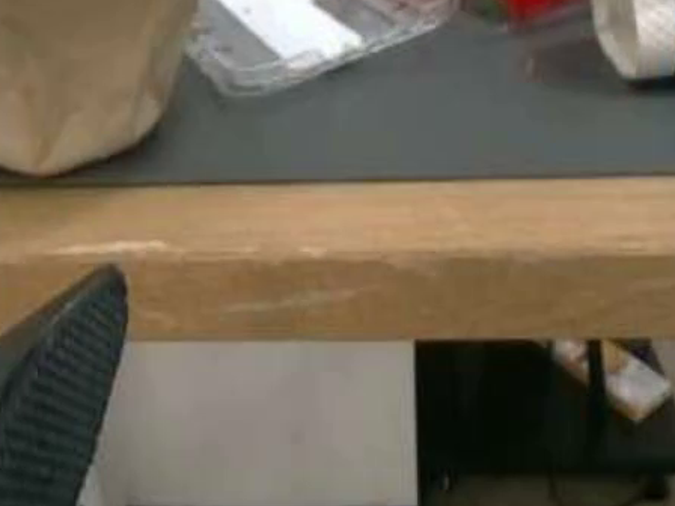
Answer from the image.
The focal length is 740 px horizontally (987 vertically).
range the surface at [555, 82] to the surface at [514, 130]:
0.040 metres.
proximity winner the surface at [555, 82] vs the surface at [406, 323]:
The surface at [406, 323].
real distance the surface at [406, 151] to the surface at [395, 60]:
0.072 metres.
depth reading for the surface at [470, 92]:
0.264 metres.
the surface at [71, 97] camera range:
0.212 metres.
